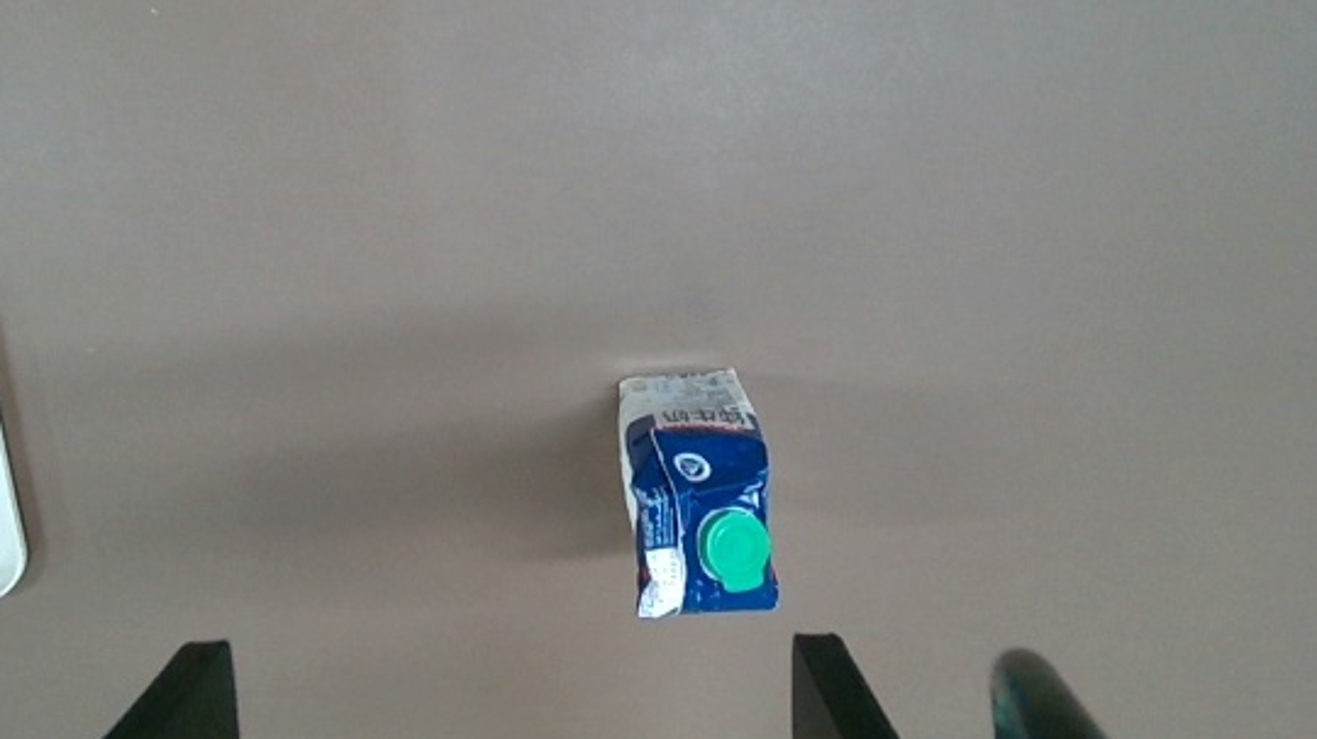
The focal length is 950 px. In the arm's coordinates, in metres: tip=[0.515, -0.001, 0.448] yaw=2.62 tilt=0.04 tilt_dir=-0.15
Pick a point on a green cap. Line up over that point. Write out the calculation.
Green cap: at (730, 542)
Where the gripper would land: (582, 309)
Offset right in the picture ≈ 0.072 m
Offset up in the picture ≈ -0.082 m
Picture right, in the arm's axes = (cos(yaw), sin(yaw)) = (cos(2.62), sin(2.62)) = (-0.867, 0.498)
Picture up, in the arm's axes = (-sin(yaw), cos(yaw)) = (-0.498, -0.867)
Move = offset right · picture right + offset up · picture up = 0.072 · (-0.867, 0.498) + (-0.082) · (-0.498, -0.867) = (-0.022, 0.107) m
New position = tip + move = (0.515, -0.001) + (-0.022, 0.107) = (0.493, 0.106) m
Length of the move = √((-0.022)² + 0.107²) = 0.109 m
Lined up to begin with (within 0.02 m)? 0.109 ≥ 0.02, so no
